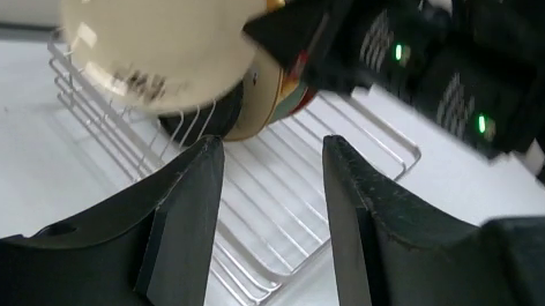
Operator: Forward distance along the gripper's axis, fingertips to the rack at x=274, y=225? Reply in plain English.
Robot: Along the gripper's pointing direction, the rack at x=274, y=225 lies ahead of the fingertips by 14.4 cm.
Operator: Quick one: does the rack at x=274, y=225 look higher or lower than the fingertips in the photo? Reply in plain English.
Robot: The rack at x=274, y=225 is lower in the photo.
